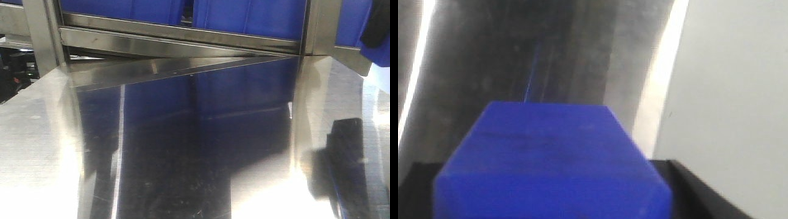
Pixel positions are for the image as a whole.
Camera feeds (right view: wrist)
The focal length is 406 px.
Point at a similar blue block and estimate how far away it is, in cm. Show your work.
Location: (549, 167)
Edge pixels: (433, 195), (670, 195)
Apparent size = 670 - 433 = 237 px
True size ≈ 4.1 cm
Depth = focal length * true size / apparent size = 406 * 4.1 / 237 = 7.0 cm
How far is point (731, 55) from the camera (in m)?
0.93
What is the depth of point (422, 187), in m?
0.09
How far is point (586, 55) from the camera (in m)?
0.22
